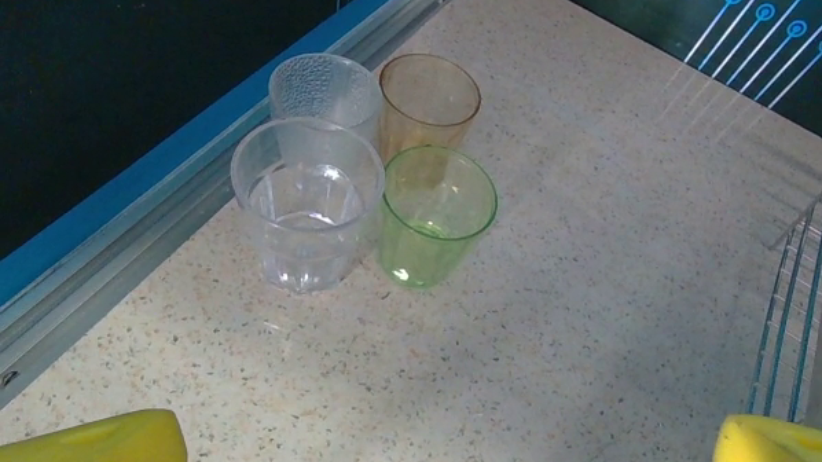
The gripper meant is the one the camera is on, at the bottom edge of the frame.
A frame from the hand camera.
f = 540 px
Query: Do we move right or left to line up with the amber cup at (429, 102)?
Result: left
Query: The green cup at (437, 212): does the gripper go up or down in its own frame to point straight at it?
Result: down
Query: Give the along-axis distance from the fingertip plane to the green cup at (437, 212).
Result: 29.3 cm
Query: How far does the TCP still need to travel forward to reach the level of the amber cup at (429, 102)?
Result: 36.3 cm
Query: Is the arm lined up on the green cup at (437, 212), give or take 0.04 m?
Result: no
